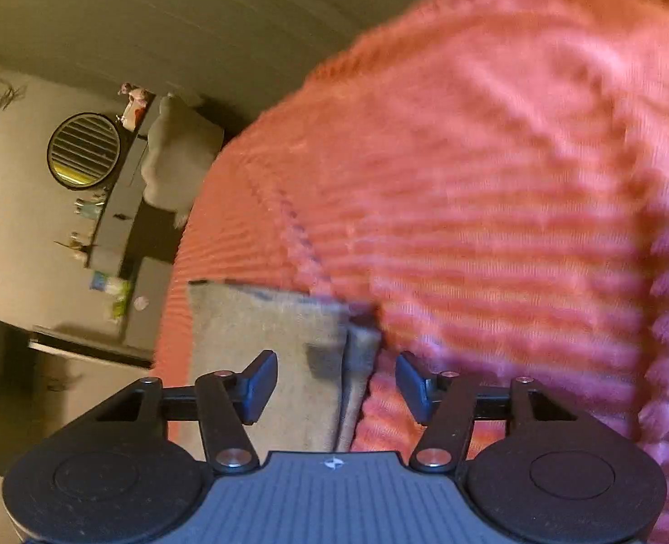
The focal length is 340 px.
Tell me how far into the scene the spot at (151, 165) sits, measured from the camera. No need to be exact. Estimated at 109 centimetres.
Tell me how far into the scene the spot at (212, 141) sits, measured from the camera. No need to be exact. Estimated at 127 centimetres.
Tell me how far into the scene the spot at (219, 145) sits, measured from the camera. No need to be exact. Estimated at 130 centimetres.
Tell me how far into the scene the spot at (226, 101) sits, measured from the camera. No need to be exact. Estimated at 135 centimetres.
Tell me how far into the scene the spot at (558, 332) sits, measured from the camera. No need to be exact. Estimated at 11 centimetres.
